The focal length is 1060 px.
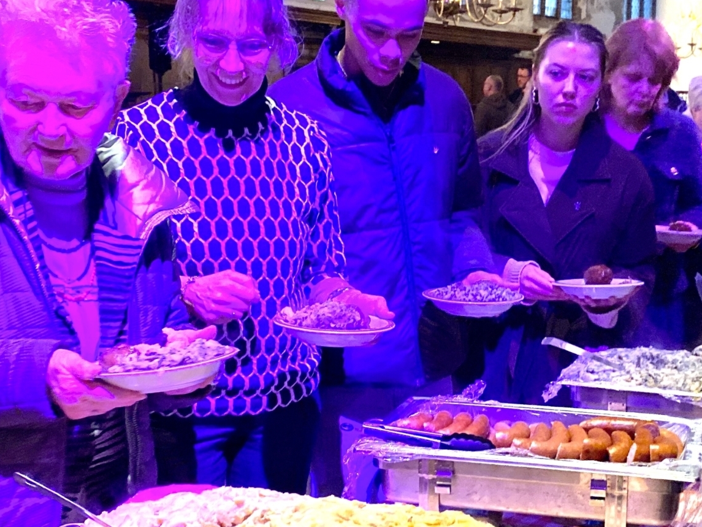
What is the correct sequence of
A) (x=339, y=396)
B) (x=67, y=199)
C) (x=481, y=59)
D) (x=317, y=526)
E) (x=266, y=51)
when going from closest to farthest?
(x=317, y=526) → (x=67, y=199) → (x=266, y=51) → (x=339, y=396) → (x=481, y=59)

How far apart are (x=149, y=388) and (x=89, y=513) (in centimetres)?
19

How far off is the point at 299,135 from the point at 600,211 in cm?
92

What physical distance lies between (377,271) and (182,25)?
741mm

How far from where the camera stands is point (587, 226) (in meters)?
2.75

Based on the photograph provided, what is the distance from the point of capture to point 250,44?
2.03 m

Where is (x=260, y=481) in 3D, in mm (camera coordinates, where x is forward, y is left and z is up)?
(2114, 176, -431)

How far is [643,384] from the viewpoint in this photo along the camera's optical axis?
6.85 ft

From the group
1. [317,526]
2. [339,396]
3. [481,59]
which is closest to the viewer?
[317,526]

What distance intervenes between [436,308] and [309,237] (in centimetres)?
43

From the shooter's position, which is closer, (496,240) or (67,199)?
(67,199)

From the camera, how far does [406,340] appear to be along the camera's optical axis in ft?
8.14

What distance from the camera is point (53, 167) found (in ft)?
5.09

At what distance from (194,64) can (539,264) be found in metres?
1.09

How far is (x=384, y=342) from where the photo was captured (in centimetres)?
246

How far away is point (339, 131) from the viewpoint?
8.13ft

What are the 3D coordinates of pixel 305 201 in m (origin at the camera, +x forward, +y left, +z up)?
(2.21, 0.09, 0.12)

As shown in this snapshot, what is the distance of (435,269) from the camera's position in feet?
8.32

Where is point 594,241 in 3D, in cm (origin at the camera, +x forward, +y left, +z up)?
(275, -64, 6)

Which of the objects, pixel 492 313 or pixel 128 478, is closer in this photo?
pixel 128 478

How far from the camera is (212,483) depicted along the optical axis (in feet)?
6.86

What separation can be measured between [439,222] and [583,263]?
455mm

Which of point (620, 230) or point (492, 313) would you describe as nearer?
point (492, 313)
